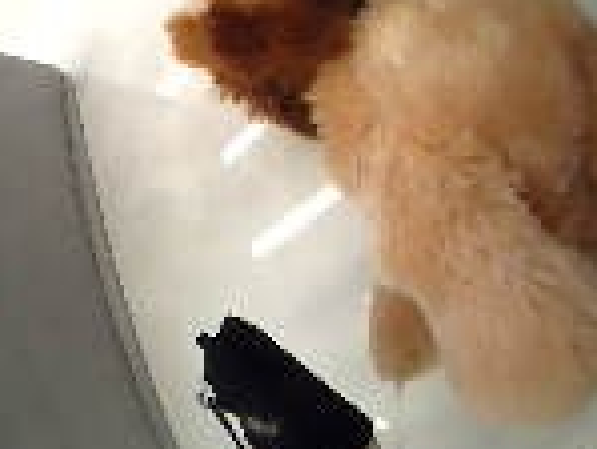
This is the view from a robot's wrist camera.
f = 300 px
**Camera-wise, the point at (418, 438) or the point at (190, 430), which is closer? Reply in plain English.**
Of the point at (190, 430) and the point at (418, 438), the one nearer the lens is the point at (418, 438).

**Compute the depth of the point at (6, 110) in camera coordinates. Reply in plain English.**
The camera sees the point at (6, 110) at a depth of 3.8 inches.

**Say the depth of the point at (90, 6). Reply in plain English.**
Seen from the camera, the point at (90, 6) lies at a depth of 5.2 inches.

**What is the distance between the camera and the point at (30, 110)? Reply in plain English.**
The estimated depth of the point at (30, 110) from the camera is 4.4 inches.

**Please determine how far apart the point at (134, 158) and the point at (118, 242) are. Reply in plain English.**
distance from the point at (134, 158) to the point at (118, 242) is roughly 1.9 inches

